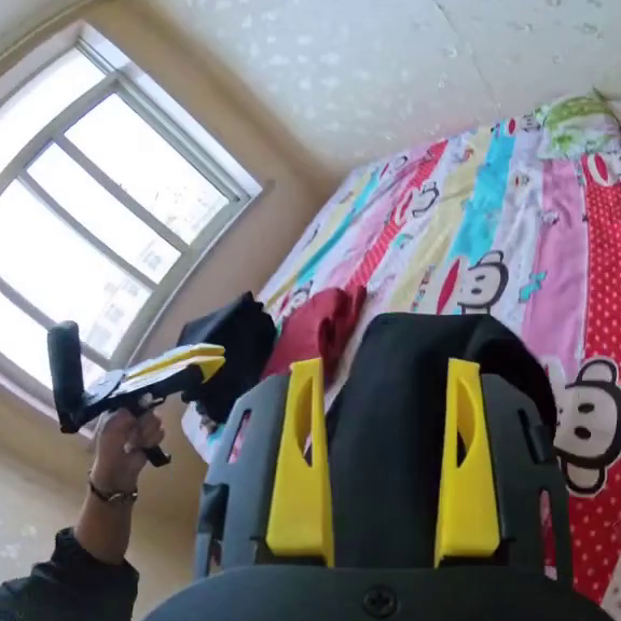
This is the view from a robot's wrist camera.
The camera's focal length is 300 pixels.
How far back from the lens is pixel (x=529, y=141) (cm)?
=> It's about 72.8 centimeters away.
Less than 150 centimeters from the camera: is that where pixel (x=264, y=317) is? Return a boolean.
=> true
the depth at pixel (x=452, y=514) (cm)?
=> It's about 5.1 centimeters away.
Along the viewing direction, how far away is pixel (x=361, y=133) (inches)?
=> 56.0 inches, roughly.
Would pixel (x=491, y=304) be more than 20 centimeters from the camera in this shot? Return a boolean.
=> true
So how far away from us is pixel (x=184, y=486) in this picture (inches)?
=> Estimated at 56.0 inches.
